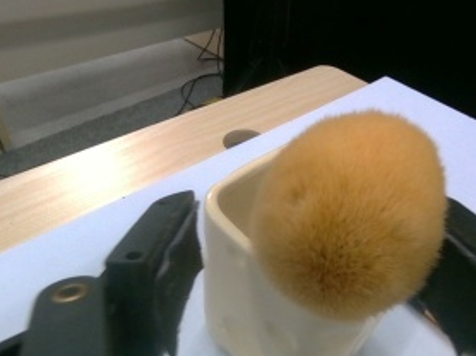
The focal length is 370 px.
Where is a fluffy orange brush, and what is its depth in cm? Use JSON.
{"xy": [350, 211], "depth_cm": 6.5}
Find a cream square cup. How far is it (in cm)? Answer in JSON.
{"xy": [291, 348], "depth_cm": 14.7}
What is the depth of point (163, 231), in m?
0.08
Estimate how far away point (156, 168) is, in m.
0.36
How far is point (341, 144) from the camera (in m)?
0.07
